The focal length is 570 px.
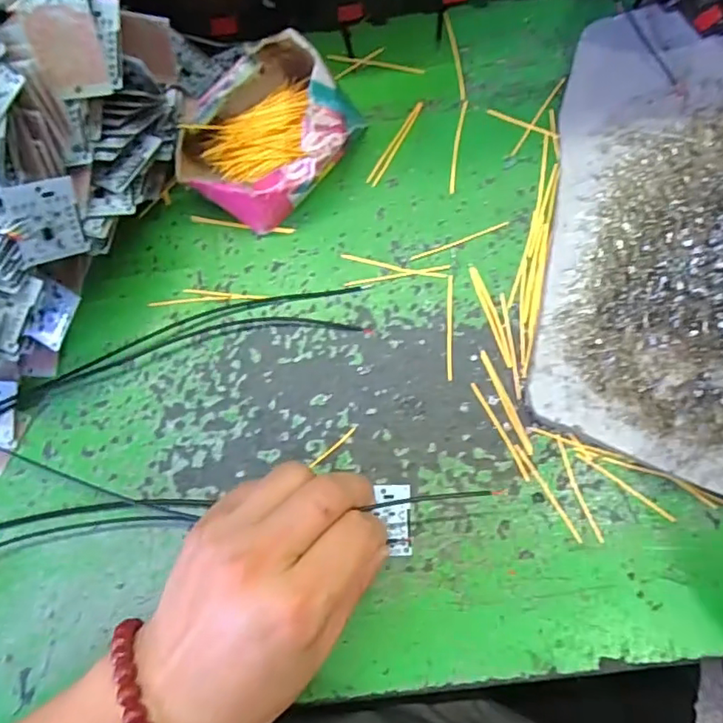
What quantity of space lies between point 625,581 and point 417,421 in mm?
119

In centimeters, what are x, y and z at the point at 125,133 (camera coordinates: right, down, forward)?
(-10.4, -10.0, 25.1)

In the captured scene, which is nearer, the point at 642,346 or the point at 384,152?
the point at 642,346

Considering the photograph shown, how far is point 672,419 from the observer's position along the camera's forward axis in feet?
0.86

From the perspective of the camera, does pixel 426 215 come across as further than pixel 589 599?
Yes

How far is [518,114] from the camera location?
301 millimetres

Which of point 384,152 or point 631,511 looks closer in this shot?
point 631,511

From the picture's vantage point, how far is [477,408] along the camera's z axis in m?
0.28

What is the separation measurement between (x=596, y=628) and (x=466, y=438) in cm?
10.1

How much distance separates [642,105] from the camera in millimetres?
288

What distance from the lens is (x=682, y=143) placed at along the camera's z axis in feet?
0.93

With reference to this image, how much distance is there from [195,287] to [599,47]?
0.785 ft

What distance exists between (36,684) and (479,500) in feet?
0.72

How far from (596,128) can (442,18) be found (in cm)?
10.4

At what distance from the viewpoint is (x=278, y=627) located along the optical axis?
197 mm

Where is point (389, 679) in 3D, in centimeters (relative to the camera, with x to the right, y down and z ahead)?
(1.3, 14.3, 25.8)

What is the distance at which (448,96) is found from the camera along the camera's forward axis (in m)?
0.30

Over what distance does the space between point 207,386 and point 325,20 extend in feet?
0.65

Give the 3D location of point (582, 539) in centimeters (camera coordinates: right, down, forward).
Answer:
(10.2, 8.2, 26.5)

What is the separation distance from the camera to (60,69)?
0.22m

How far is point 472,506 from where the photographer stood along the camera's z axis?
0.885 feet
